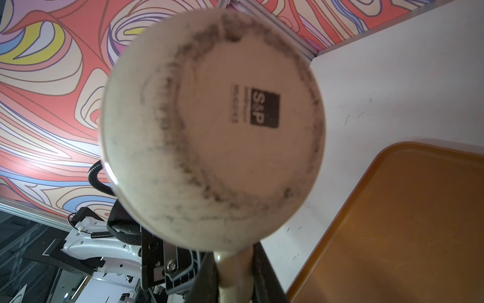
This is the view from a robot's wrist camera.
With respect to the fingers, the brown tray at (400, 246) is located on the right.
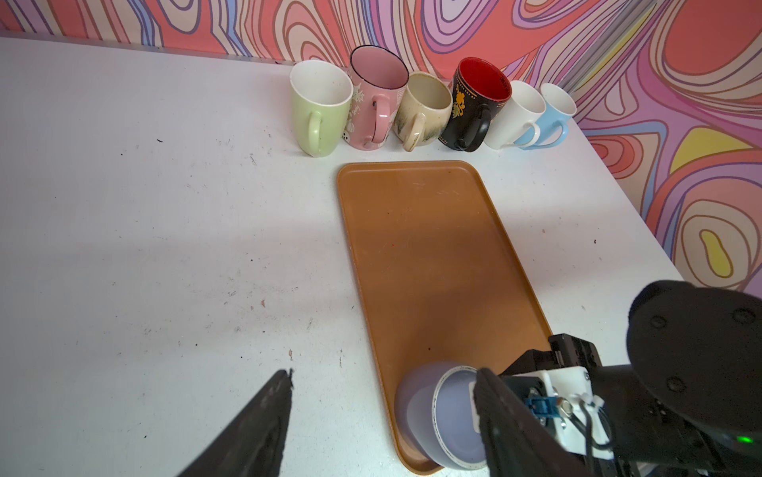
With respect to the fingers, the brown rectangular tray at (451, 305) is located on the right.
